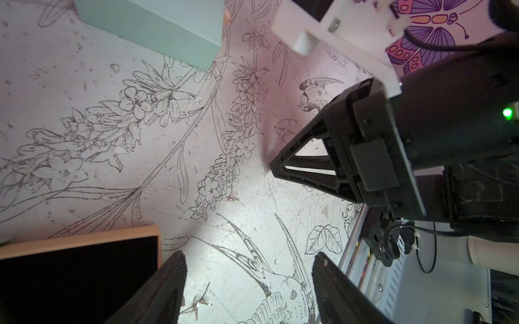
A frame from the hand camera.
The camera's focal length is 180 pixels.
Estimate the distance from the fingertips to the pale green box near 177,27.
5.9 inches.
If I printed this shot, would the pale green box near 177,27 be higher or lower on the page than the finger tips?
Higher.
